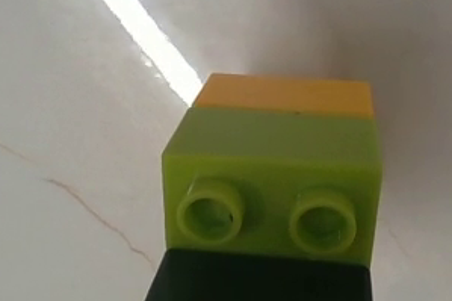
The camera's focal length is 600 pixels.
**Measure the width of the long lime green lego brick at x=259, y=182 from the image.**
3.3cm

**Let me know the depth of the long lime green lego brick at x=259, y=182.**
9.1cm

